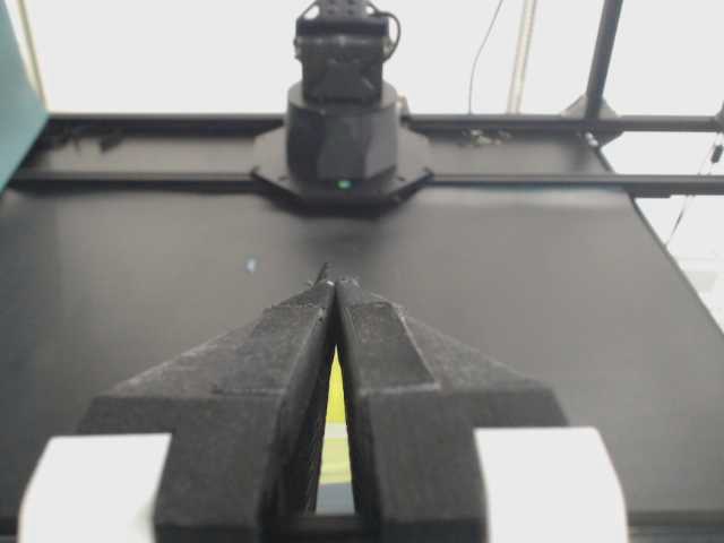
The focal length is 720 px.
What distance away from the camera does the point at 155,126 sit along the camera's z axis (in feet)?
2.627

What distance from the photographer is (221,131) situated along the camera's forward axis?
803mm
